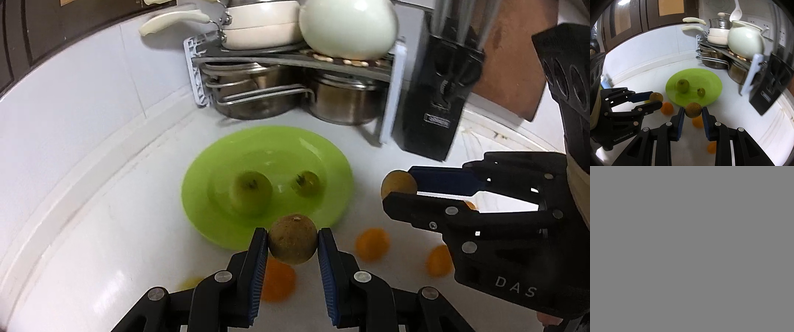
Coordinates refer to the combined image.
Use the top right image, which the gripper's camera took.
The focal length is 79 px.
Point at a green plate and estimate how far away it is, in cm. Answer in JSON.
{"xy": [709, 79], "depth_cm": 33.4}
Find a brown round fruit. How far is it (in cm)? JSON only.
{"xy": [656, 97], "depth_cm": 13.8}
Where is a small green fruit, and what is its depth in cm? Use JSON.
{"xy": [701, 92], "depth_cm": 25.8}
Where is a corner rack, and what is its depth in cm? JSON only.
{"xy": [719, 48], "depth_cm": 30.2}
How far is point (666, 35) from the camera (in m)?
0.38
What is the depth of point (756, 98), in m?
0.21
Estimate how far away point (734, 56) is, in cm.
23.4
